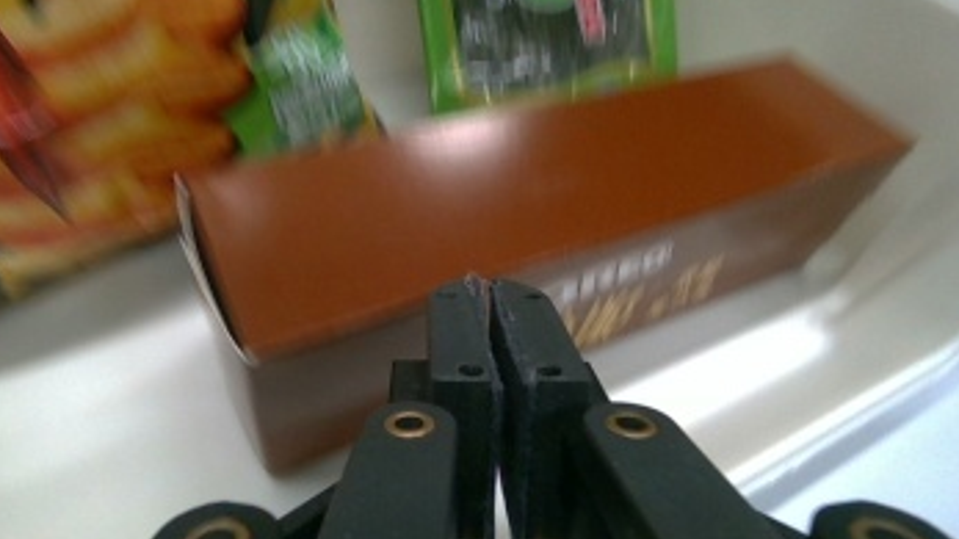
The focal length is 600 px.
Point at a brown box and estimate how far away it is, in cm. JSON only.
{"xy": [645, 197], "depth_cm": 13.4}
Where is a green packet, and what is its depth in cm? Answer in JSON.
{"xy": [540, 29], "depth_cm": 20.5}
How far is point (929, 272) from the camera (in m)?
0.16
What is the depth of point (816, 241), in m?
0.19
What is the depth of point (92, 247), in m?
0.15
